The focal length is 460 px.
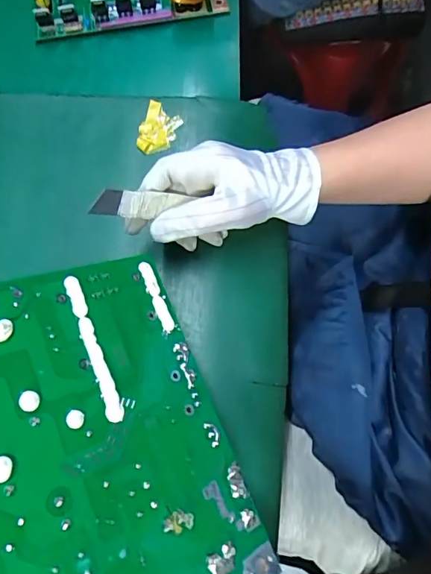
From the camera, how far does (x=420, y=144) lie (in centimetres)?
37.7

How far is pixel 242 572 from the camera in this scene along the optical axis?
0.26 meters

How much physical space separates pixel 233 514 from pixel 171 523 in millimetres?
40

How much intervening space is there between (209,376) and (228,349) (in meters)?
0.03

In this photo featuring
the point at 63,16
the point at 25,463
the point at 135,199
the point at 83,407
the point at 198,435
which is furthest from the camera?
the point at 63,16

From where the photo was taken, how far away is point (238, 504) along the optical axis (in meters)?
0.27

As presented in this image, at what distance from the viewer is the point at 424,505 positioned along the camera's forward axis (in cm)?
41.7

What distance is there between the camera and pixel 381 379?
0.47m

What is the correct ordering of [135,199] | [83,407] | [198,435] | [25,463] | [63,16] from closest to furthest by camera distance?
1. [25,463]
2. [83,407]
3. [198,435]
4. [135,199]
5. [63,16]

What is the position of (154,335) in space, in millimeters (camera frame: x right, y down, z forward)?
(-38, 30, 286)

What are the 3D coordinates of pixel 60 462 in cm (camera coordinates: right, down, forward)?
(-7.6, 8.5, 22.9)

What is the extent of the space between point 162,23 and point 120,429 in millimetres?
390

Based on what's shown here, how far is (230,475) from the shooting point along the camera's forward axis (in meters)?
0.28

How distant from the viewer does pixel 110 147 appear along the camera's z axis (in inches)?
15.88

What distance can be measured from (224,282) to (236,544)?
18.5cm

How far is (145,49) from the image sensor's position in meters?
0.43

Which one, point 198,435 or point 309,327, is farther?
point 309,327

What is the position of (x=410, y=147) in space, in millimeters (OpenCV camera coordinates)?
(158, -114, 376)

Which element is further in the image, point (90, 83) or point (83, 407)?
point (90, 83)

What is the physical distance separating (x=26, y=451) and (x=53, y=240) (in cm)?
21.1

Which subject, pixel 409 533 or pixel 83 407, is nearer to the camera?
pixel 83 407

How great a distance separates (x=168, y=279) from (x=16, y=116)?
0.686ft

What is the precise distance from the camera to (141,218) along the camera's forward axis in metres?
0.33
